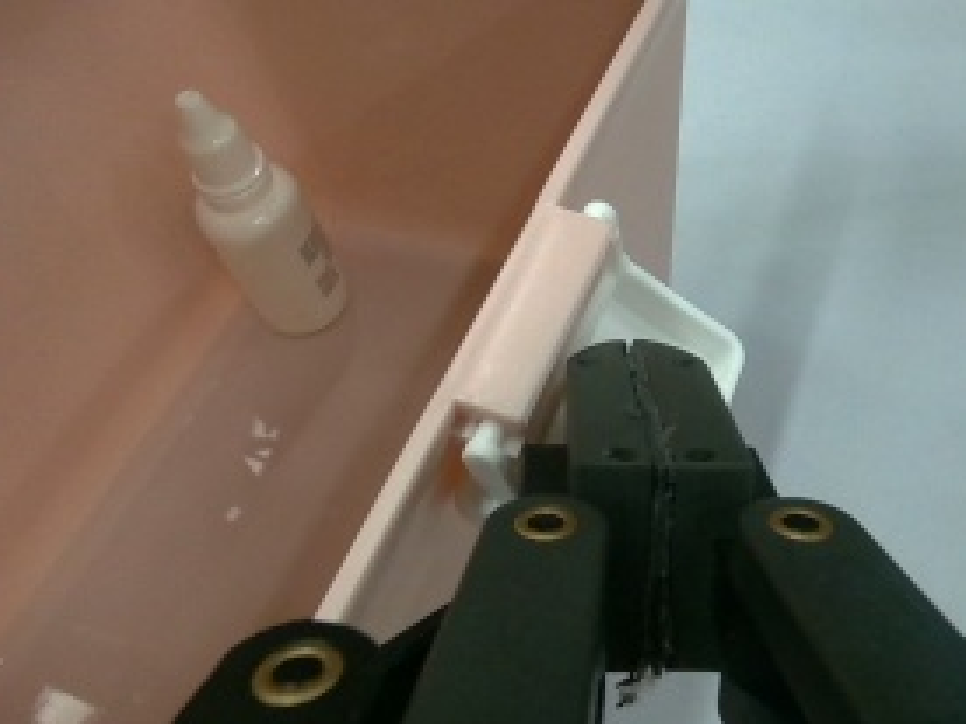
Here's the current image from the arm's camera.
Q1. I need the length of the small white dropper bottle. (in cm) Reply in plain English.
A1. I'd guess 8.0 cm.

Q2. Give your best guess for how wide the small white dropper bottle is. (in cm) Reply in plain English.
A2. Something like 3.1 cm.

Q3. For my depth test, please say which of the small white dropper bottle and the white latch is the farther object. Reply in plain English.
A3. the small white dropper bottle

